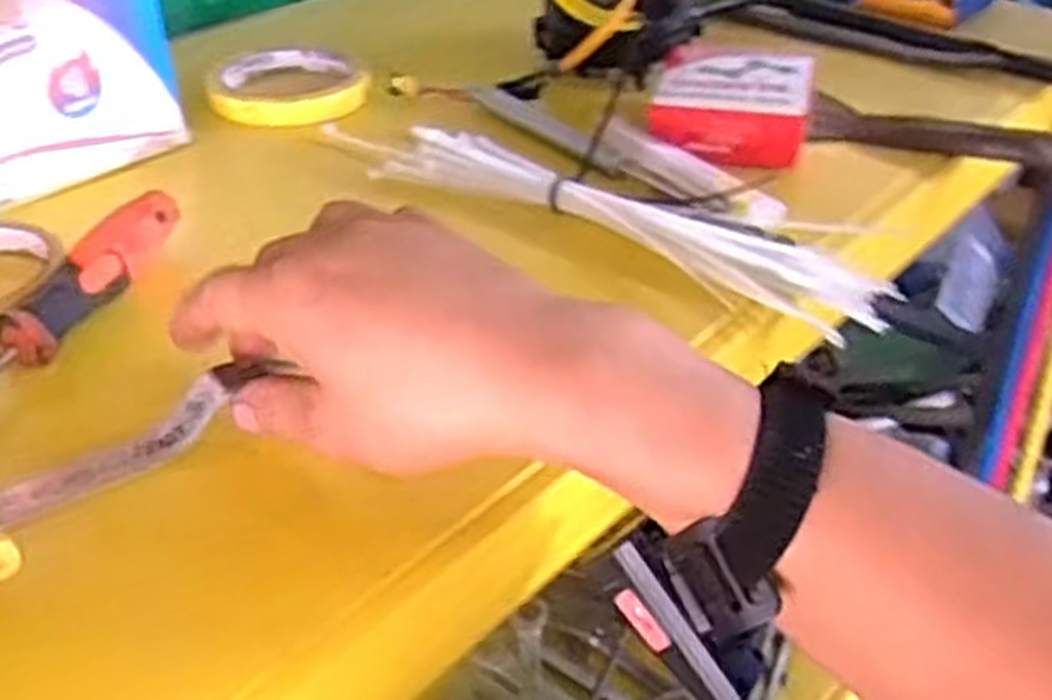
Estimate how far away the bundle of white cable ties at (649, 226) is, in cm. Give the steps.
Edges: (323, 127), (884, 329)
Actual size ≈ 29.4 cm
Size in pixels = √((884 − 323)² + (329 − 127)²) = 596 px
Focal length ≈ 1080 px
Distance = focal length × actual size / size in pixels = 1080 × 29.4 / 596 = 53.3 cm
